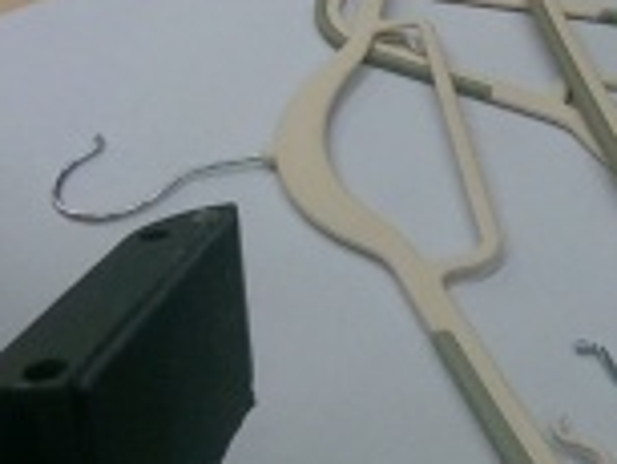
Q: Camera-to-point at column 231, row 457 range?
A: 24.4 cm
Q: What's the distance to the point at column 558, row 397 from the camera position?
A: 23.5 cm
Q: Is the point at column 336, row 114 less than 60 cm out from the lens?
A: yes
